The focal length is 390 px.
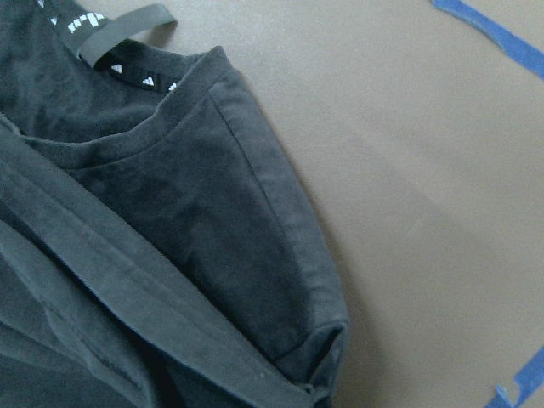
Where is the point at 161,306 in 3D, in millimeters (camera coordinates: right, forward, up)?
(-51, 178, -47)

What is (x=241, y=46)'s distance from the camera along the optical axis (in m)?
0.218

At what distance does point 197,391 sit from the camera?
17.9 cm

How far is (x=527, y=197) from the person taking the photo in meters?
0.180

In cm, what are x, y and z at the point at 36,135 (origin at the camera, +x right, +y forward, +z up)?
(-13.9, 23.0, 3.9)

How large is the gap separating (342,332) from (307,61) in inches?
5.46

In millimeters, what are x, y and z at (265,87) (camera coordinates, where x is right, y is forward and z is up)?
(-4, 213, 63)

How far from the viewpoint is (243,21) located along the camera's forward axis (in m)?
0.219

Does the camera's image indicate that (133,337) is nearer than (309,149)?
Yes

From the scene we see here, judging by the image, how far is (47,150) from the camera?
0.732 feet

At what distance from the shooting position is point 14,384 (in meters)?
0.203

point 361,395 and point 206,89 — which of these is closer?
point 361,395

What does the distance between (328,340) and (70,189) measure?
0.495 feet

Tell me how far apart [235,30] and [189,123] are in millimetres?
59

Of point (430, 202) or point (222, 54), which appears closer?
point (430, 202)

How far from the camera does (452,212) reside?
187 millimetres

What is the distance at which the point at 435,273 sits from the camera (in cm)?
18.6

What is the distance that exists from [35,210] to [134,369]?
0.314 feet

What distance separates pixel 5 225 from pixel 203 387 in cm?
13.4

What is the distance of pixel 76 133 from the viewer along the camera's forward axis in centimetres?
22.6

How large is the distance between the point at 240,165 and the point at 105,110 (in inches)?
3.45
